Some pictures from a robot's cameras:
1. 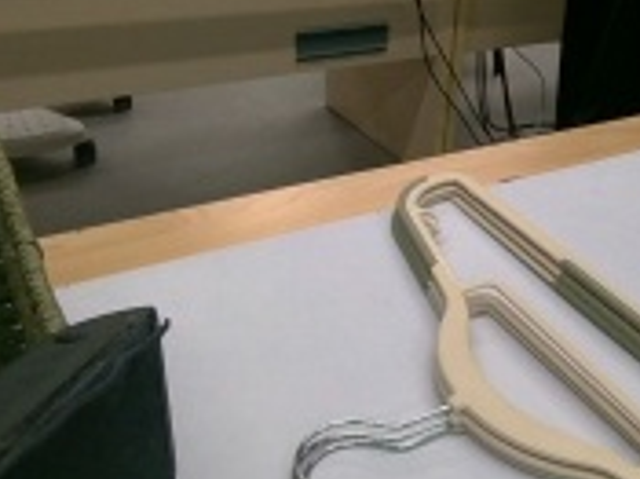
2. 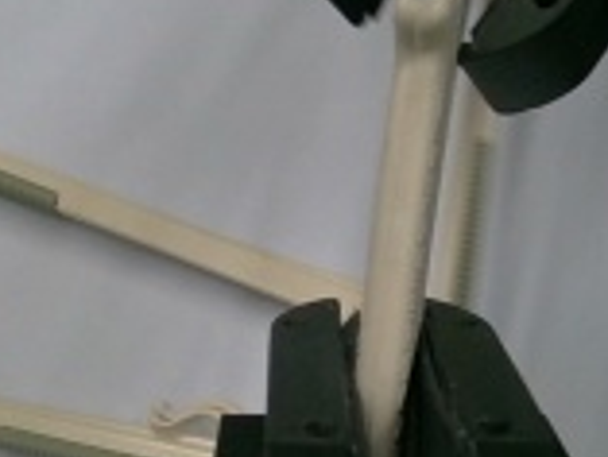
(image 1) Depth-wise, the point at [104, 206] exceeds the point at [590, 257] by 1.30 m.
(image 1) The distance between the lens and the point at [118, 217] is 1.76 m.
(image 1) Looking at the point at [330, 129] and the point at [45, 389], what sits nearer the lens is the point at [45, 389].
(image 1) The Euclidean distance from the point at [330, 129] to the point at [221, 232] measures 1.65 m.
